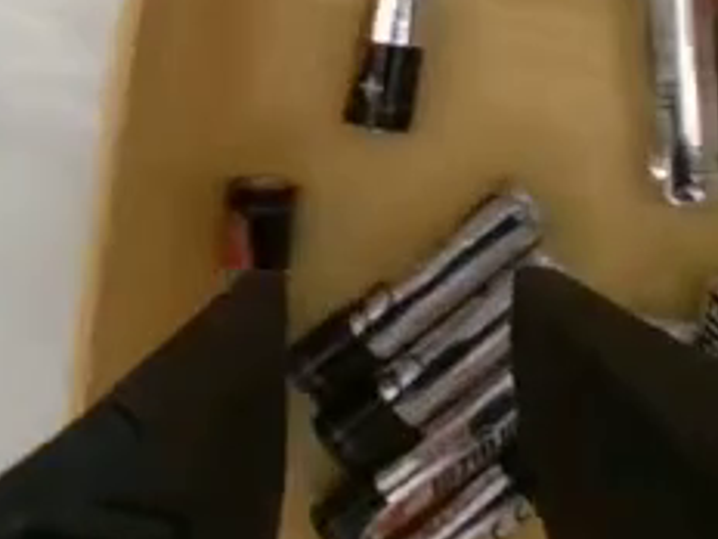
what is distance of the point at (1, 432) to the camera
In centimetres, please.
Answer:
Around 16.2 centimetres.
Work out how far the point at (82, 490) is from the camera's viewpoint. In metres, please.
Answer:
Around 0.062 metres.
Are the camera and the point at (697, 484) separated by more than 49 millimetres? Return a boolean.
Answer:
True
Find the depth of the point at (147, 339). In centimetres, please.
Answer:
Around 13.1 centimetres.
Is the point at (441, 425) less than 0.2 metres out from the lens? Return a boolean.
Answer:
True
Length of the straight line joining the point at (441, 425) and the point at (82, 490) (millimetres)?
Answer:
Around 95 millimetres.
